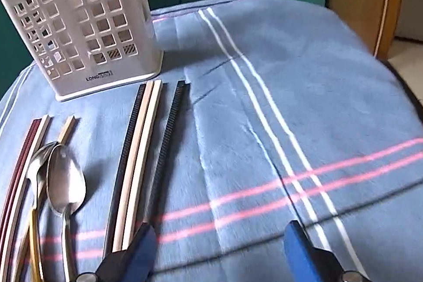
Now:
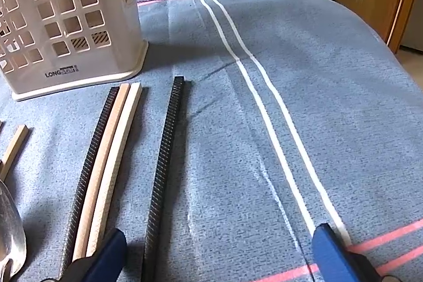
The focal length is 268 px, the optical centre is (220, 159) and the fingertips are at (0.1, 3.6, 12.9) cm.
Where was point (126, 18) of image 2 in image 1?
[147, 33]
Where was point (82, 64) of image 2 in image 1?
[116, 69]
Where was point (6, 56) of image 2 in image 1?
[54, 66]
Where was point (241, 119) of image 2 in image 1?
[234, 96]
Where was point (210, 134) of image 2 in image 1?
[213, 108]
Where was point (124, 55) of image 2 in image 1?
[147, 61]
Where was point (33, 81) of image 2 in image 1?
[76, 84]
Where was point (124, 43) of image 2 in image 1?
[147, 52]
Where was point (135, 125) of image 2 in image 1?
[161, 108]
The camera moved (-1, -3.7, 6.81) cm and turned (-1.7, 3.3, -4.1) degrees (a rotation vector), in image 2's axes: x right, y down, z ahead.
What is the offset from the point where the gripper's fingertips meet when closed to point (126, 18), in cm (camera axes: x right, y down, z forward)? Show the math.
Match in image 1: (147, 33)
Lens distortion: too large to triangulate
Depth by eye ~ 16.4 cm
Right of the camera ~ -6.7 cm
Down from the camera ~ -10.1 cm
From the fingertips = (right, down, depth) - fingertips = (-6.7, -10.1, 16.4) - (0.1, 3.6, 12.9) = (-6.8, -13.7, 3.5) cm
Is that point where the fingertips would close? no
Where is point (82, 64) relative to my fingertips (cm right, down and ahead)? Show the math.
Match in image 1: (116, 69)
Lens distortion: too large to triangulate
Depth by eye ~ 17.9 cm
Right of the camera ~ -10.7 cm
Down from the camera ~ -7.4 cm
From the fingertips = (right, down, depth) - fingertips = (-10.7, -7.4, 17.9) - (0.1, 3.6, 12.9) = (-10.8, -11.0, 5.0) cm
Is that point where the fingertips would close? no
